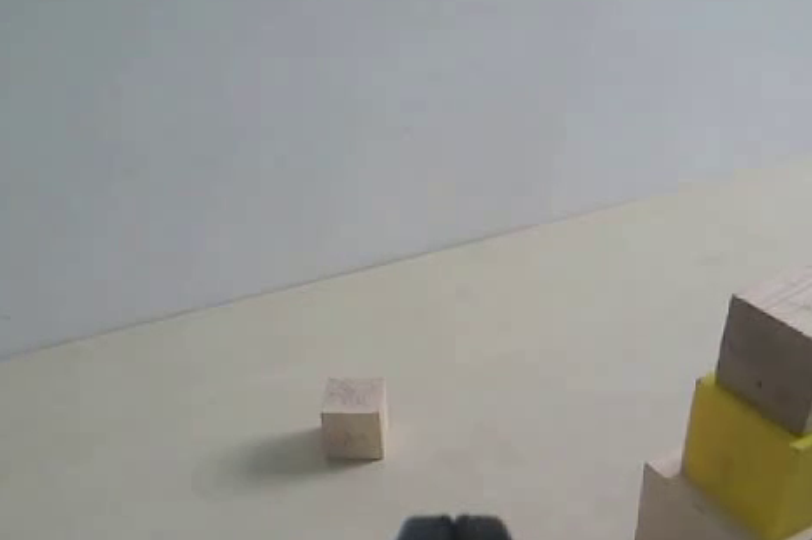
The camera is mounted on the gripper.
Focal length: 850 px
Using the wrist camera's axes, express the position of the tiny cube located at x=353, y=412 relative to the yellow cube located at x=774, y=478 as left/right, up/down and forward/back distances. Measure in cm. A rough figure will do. left 21 cm, up 2 cm, forward 17 cm
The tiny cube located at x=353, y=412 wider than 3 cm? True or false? true
